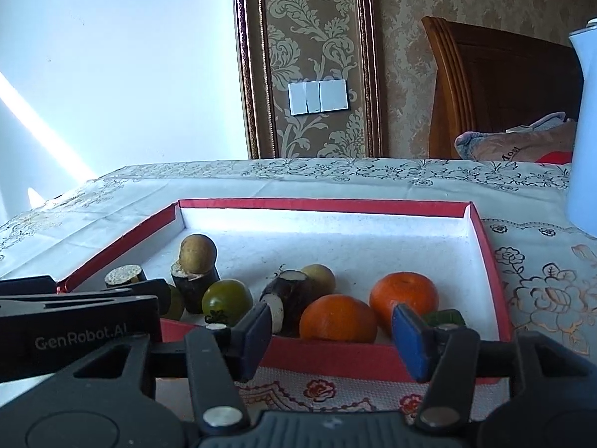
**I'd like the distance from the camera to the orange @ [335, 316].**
190 mm.

